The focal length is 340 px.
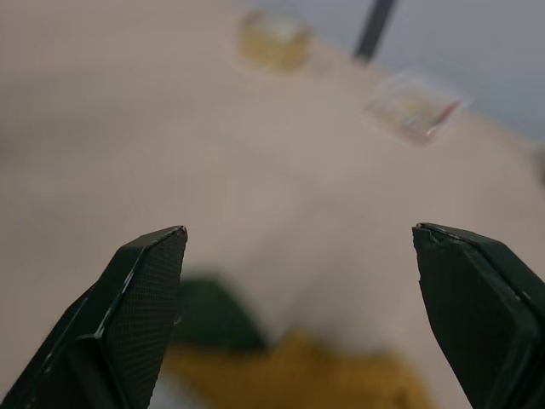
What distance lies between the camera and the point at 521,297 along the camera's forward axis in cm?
6.0

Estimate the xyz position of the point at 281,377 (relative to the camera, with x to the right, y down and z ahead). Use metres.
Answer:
(0.007, 0.088, 0.169)

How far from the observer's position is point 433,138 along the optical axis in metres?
0.427

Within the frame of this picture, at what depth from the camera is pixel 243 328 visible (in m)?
0.194

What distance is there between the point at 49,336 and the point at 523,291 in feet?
0.281

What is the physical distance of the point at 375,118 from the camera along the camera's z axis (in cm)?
43.7

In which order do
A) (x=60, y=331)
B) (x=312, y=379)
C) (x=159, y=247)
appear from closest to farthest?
(x=60, y=331) → (x=159, y=247) → (x=312, y=379)

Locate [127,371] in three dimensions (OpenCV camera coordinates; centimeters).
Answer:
(-2.7, 3.2, 6.3)

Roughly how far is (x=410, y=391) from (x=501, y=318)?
140 mm

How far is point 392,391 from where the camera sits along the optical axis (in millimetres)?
174

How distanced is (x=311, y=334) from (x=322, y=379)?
3.5 centimetres

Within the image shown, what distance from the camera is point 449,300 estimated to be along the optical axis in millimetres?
78

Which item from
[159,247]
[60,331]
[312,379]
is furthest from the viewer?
[312,379]

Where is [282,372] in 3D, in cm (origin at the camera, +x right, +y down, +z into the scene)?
(0.7, 8.7, 17.1)

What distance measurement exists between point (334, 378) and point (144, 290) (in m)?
0.140

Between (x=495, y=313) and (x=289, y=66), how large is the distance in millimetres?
466

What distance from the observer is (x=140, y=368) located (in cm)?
6.8

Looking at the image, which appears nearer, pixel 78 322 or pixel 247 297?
pixel 78 322

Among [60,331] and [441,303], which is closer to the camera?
[60,331]

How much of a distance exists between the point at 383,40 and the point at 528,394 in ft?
2.589

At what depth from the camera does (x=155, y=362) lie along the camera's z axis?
0.075 metres

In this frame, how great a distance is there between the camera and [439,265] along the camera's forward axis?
0.274ft
